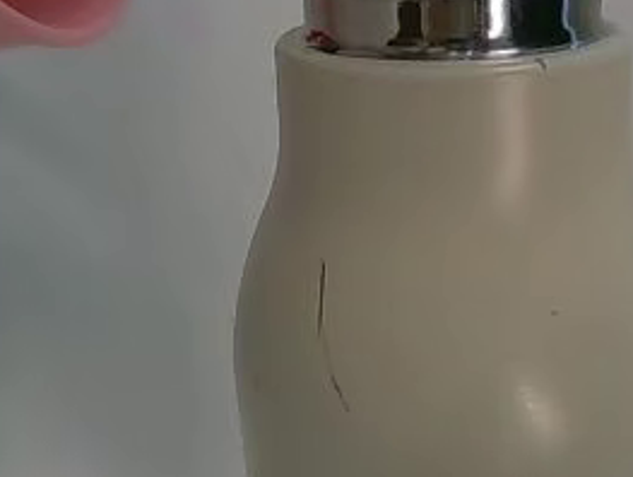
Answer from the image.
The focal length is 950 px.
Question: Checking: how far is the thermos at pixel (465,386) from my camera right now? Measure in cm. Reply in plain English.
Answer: The thermos at pixel (465,386) has a depth from the camera of 11.8 centimetres.

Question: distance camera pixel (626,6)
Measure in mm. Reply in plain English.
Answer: Pixel (626,6) sits 549 millimetres from the camera.

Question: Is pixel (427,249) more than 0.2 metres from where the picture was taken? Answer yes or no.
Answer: no

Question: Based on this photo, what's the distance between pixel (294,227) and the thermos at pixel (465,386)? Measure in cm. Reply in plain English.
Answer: Measured in 3D, the distance from pixel (294,227) to the thermos at pixel (465,386) is 3.1 centimetres.

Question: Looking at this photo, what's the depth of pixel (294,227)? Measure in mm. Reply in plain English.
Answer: The camera is separated from pixel (294,227) by 127 millimetres.

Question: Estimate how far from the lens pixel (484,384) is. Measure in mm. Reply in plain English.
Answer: The range from the camera to pixel (484,384) is 118 millimetres.

